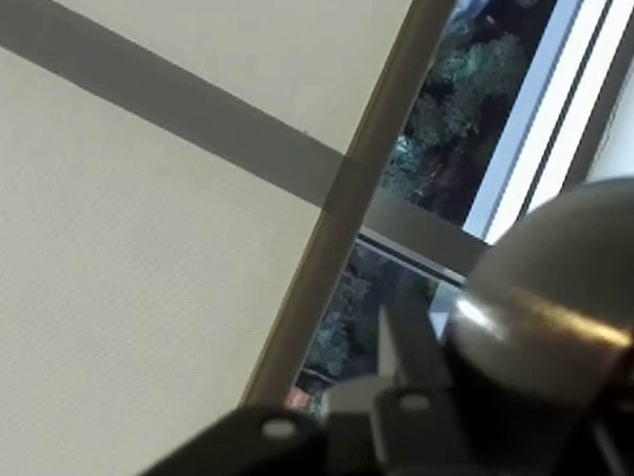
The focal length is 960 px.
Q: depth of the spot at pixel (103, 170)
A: About 82.3 cm
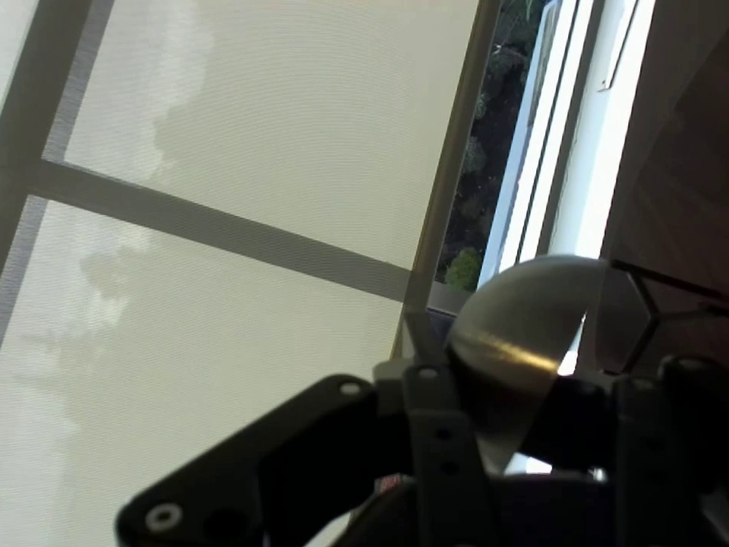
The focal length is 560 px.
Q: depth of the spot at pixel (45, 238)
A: About 75.5 cm
